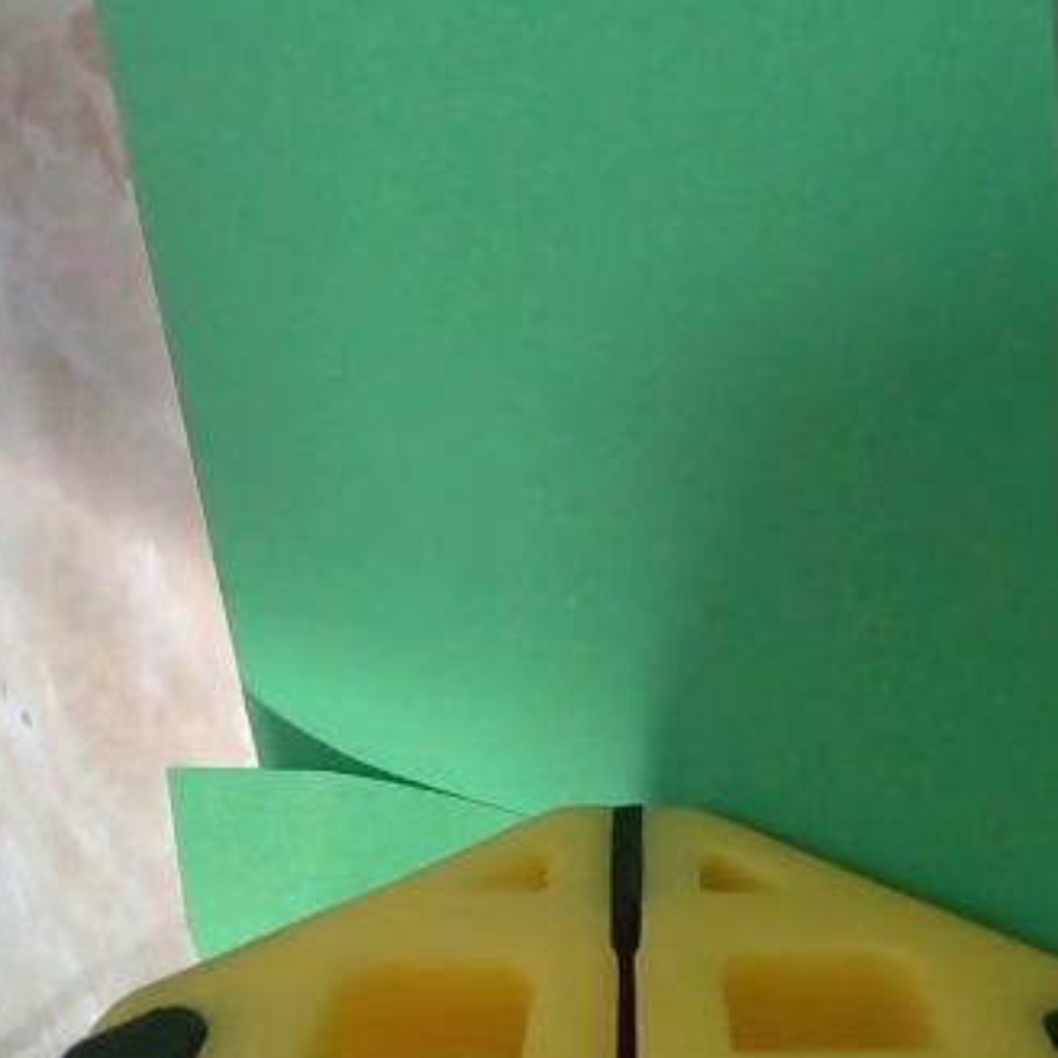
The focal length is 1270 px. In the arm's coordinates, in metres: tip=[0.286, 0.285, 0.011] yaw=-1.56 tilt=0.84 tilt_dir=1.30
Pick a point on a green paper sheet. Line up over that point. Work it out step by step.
Green paper sheet: pixel (591, 191)
Spot straight below the gripper: (664, 856)
Offset right in the picture: about -0.006 m
Offset up in the picture: about 0.049 m
Picture right, in the arm's axes = (cos(yaw), sin(yaw)) = (cos(-1.56), sin(-1.56)) = (0.011, -1.000)
Picture up, in the arm's axes = (-sin(yaw), cos(yaw)) = (1.000, 0.011)
Move = offset right * picture right + offset up * picture up = -0.006 * (0.011, -1.000) + 0.049 * (1.000, 0.011) = (0.049, 0.007) m
New position = tip + move = (0.286, 0.285) + (0.049, 0.007) = (0.335, 0.292) m
Distance to move = sqrt(0.049^2 + 0.007^2) = 0.049 m
Lined up before the move (within 0.02 m)? 0.049 >= 0.02, so no
